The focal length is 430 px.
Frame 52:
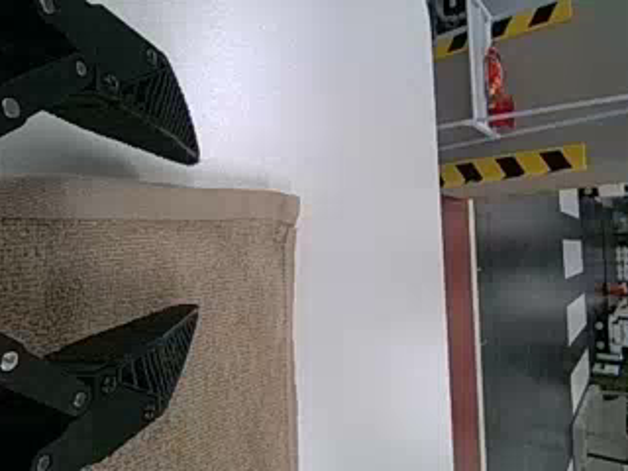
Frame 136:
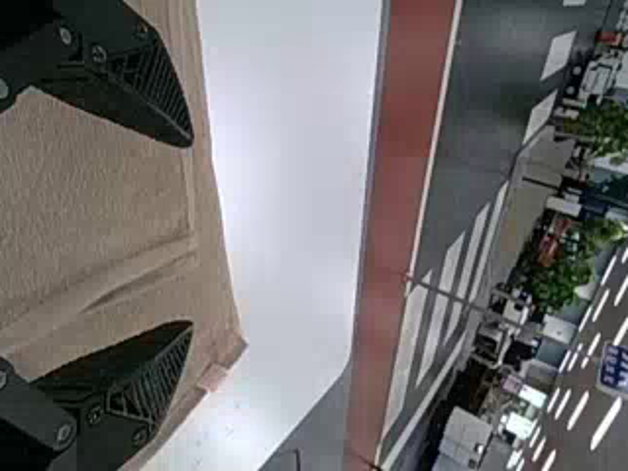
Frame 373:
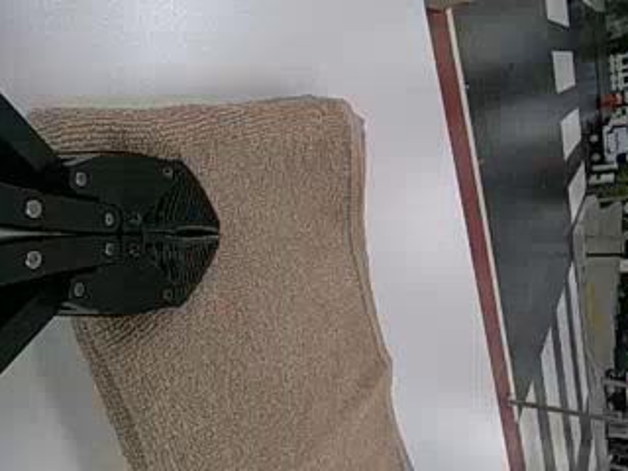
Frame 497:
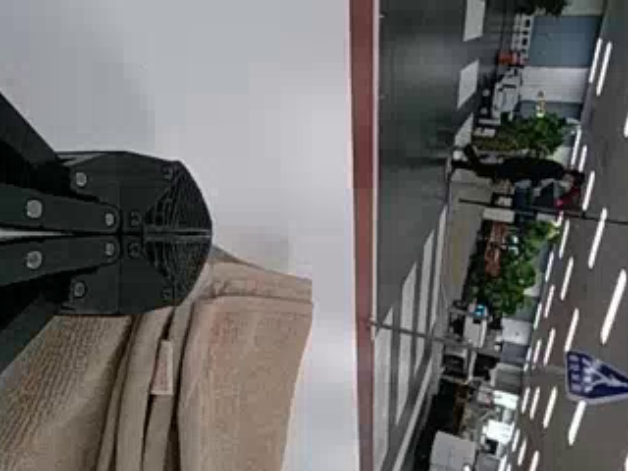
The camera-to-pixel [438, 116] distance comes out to 504.5 centimetres.
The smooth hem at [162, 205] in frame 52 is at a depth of 19.9 centimetres.
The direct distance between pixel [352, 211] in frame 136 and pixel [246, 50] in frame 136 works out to 28.2 centimetres.
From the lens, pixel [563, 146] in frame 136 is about 853.6 centimetres away.
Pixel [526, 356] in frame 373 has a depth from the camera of 321.5 centimetres.
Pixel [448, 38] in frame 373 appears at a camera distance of 241.3 centimetres.
